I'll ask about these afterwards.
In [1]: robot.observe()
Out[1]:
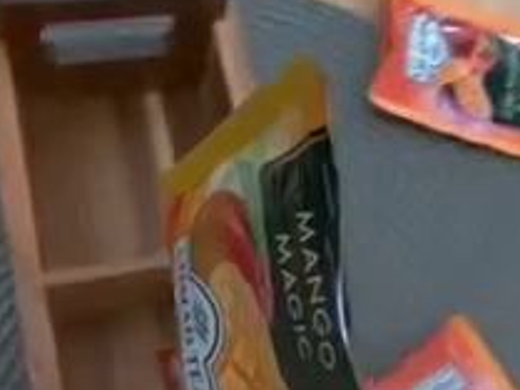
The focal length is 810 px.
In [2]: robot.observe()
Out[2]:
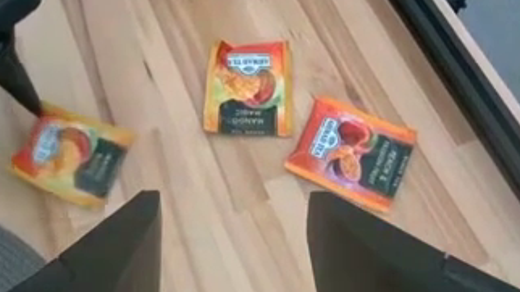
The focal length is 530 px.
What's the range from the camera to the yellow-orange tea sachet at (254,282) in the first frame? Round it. 5 inches
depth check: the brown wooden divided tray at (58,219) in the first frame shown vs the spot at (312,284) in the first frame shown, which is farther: the brown wooden divided tray at (58,219) in the first frame shown
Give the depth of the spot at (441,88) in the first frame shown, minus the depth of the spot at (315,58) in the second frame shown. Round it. -4 inches
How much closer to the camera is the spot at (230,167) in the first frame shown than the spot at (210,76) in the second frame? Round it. 10 inches
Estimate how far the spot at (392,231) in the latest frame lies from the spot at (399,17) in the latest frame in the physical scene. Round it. 15 inches
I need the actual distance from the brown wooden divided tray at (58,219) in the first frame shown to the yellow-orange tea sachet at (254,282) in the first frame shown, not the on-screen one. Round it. 6 inches
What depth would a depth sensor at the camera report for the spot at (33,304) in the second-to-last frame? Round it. 8 inches
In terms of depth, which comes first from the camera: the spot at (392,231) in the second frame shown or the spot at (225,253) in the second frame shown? the spot at (392,231) in the second frame shown
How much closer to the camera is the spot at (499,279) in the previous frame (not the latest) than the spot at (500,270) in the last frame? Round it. 3 inches
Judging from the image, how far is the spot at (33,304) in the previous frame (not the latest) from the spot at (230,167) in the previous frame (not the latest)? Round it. 4 inches
